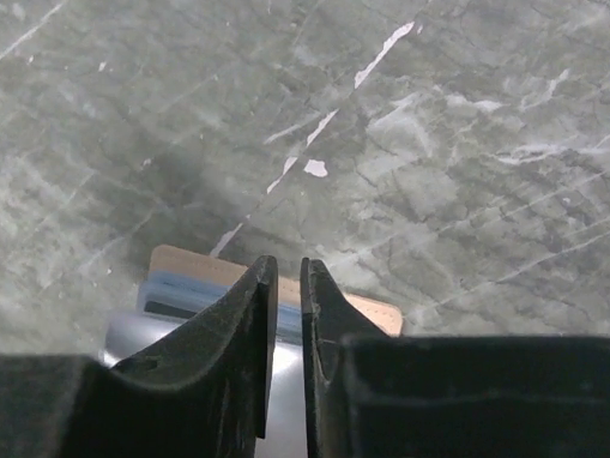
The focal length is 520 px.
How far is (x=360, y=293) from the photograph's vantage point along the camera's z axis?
19.7 centimetres

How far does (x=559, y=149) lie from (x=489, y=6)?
55 millimetres

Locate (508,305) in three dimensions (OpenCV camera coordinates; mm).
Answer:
(71, 27, 182)

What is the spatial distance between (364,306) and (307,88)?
86 millimetres

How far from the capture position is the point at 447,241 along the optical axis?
0.19 metres

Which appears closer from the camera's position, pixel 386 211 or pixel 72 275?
pixel 386 211

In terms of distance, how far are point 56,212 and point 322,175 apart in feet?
0.40

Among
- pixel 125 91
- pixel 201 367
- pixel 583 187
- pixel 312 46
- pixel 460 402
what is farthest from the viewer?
pixel 125 91

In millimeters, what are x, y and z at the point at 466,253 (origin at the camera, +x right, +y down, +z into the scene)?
(58, 9, 185)

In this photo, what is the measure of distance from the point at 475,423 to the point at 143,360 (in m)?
0.06

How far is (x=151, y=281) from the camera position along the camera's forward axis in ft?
0.70

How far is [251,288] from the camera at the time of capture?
116 mm

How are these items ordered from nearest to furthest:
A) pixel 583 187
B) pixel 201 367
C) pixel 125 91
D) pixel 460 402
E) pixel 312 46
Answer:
pixel 460 402
pixel 201 367
pixel 583 187
pixel 312 46
pixel 125 91

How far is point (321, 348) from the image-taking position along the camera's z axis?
0.263ft

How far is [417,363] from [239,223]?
178 millimetres

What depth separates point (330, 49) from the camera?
0.19 m

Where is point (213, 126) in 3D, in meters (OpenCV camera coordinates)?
(-0.037, -0.041, 0.209)

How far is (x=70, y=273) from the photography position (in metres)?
0.23

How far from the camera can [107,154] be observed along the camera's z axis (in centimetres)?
22.3

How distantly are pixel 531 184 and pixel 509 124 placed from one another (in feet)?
0.07

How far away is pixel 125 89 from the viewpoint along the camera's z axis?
0.22 meters

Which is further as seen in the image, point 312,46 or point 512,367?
point 312,46
